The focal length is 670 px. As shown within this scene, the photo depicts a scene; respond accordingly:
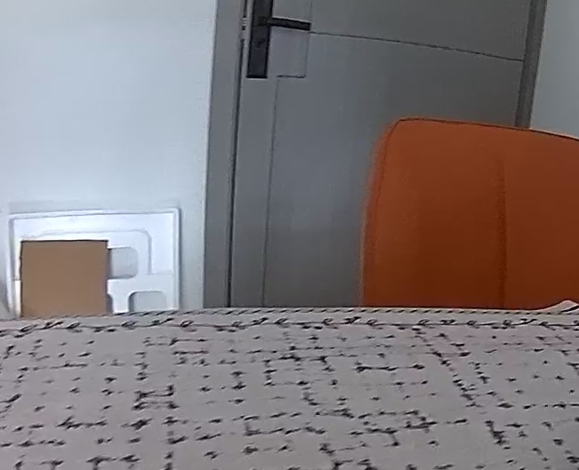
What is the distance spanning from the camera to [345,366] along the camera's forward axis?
0.47m

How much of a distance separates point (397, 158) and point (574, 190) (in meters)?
0.29

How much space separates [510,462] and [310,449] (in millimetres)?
119

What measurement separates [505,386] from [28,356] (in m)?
0.35

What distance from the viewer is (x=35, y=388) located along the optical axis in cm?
42.4

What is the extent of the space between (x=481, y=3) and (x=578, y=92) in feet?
1.24

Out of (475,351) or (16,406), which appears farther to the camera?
(475,351)

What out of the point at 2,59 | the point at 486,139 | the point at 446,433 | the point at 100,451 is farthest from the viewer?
the point at 2,59

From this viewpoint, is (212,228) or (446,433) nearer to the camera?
(446,433)

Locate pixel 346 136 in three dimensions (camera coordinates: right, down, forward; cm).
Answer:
(14.7, -26.7, 177.4)

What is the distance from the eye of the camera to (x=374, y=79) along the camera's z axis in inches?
68.76

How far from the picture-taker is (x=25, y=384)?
0.43 meters

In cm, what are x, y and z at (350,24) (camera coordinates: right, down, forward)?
(14.7, -56.2, 169.5)

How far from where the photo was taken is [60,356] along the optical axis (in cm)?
47.2

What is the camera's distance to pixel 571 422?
408mm

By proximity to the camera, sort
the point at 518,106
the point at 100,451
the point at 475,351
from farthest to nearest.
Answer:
1. the point at 518,106
2. the point at 475,351
3. the point at 100,451

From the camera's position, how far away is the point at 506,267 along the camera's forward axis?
0.89 m

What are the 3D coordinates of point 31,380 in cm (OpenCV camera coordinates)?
(-18.3, 9.4, 43.5)

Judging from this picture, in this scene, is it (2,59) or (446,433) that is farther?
(2,59)

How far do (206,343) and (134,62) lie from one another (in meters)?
1.32

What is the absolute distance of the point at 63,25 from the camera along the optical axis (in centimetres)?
160.0

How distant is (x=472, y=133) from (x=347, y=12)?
915 mm

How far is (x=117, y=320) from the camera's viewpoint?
540mm
